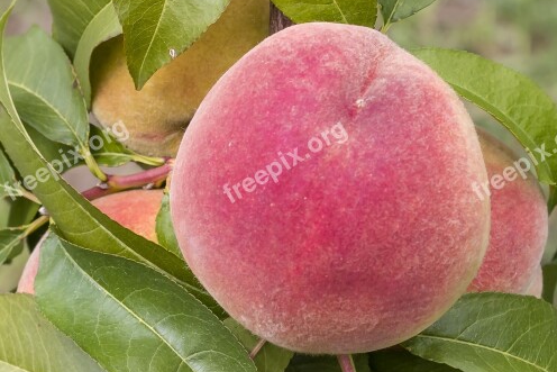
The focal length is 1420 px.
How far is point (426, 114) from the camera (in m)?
0.30
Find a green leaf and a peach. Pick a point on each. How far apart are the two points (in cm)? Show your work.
Green leaf: at (173, 355), depth ≈ 33.0 cm
Peach: at (331, 192), depth ≈ 29.6 cm
Difference across the image ≈ 5.2 cm
Depth difference = 33.0 - 29.6 = 3.4 cm
Distance = √(difference across the image² + depth difference²) = √(5.2² + 3.4²) = 6.2 cm
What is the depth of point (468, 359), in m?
0.35
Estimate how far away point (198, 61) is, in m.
0.37
